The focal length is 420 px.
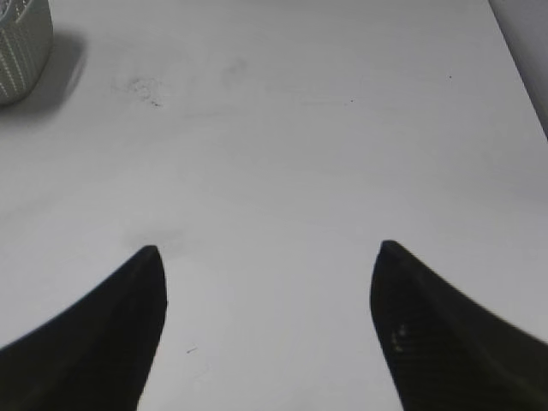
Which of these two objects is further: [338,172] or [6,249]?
[338,172]

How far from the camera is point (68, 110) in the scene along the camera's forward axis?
0.42 metres

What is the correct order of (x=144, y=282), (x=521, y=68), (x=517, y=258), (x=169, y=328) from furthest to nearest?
(x=521, y=68)
(x=517, y=258)
(x=169, y=328)
(x=144, y=282)

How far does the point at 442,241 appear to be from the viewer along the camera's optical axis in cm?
35.7

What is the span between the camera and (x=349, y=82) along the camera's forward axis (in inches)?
18.47

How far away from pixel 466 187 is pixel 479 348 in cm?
35.5

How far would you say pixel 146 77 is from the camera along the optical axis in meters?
0.45

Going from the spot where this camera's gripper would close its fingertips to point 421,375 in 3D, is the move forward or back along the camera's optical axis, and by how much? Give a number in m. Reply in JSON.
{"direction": "back", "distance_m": 0.030}

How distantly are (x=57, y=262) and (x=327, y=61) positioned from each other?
347 mm

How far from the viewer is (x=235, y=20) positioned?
525 millimetres

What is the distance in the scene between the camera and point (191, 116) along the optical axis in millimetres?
426

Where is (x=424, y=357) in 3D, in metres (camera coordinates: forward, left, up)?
(0.090, -0.031, -0.035)

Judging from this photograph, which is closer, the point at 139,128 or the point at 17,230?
the point at 17,230

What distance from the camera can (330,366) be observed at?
0.963 ft

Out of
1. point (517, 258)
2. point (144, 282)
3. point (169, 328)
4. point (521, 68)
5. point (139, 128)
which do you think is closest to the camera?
point (144, 282)

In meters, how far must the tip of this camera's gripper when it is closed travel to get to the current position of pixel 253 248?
0.22

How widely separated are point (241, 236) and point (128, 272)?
25.0 cm

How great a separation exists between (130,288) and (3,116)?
404mm

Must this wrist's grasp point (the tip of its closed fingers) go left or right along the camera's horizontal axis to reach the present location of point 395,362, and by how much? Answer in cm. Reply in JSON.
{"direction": "right", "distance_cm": 3.1}

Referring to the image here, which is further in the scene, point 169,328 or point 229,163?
point 229,163

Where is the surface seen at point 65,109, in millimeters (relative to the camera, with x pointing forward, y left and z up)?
(421, 209, 80)

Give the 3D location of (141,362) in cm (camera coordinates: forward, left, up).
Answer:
(10.1, 3.2, -4.1)

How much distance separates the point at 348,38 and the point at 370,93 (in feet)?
0.32

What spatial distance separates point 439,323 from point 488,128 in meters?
0.41

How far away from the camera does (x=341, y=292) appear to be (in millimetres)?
326

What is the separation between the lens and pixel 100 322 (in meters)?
0.08

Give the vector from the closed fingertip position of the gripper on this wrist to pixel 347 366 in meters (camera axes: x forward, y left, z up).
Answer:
(0.173, -0.051, -0.098)
